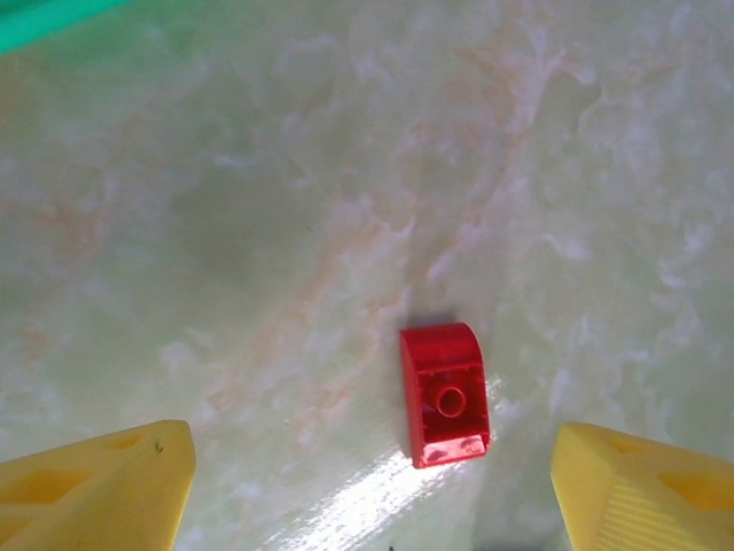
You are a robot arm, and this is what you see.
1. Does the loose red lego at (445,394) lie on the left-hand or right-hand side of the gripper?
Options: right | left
right
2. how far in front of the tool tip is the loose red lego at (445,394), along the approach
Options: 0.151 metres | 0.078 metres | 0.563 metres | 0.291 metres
0.078 metres
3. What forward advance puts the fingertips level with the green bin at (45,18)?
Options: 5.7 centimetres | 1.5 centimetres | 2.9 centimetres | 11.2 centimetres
11.2 centimetres
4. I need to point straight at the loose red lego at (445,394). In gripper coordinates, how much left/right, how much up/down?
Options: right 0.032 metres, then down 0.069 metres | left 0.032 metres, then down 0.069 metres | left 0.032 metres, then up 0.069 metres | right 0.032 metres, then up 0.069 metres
right 0.032 metres, then down 0.069 metres
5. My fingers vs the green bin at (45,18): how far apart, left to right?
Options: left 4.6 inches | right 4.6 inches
left 4.6 inches
